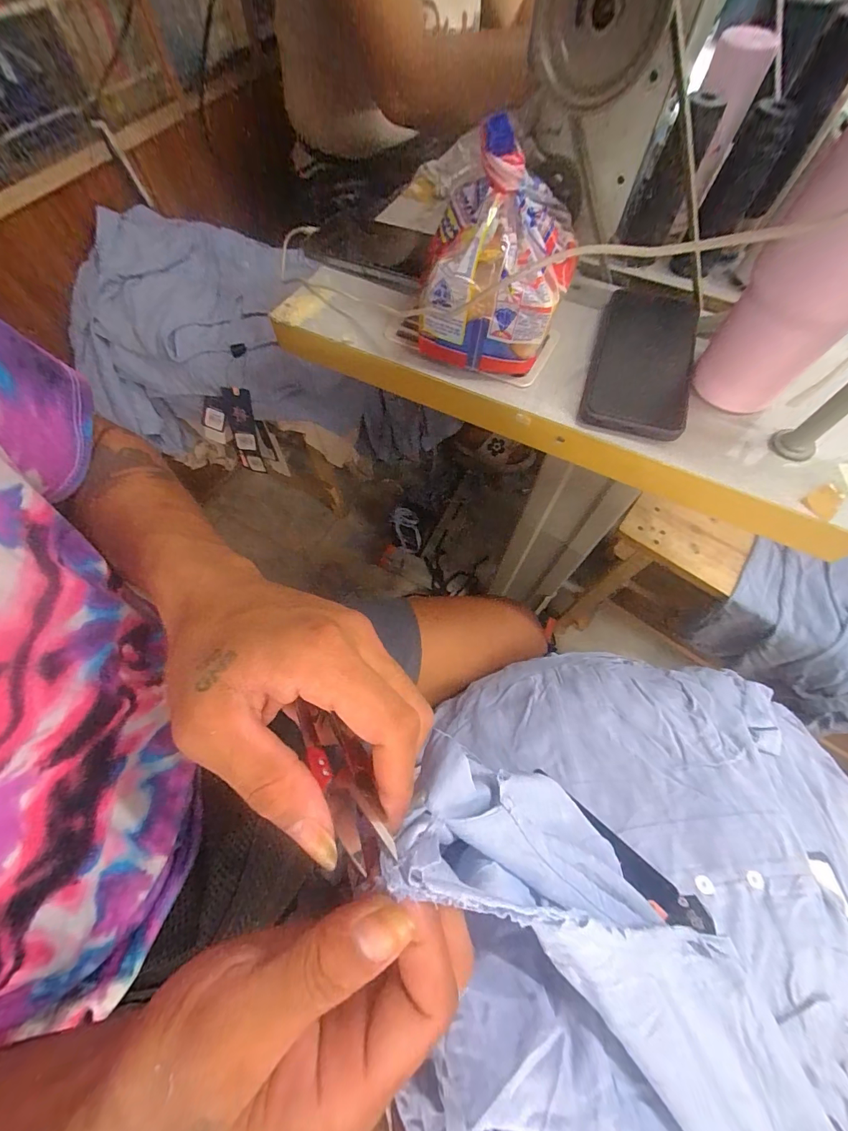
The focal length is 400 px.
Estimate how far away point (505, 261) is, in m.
0.26
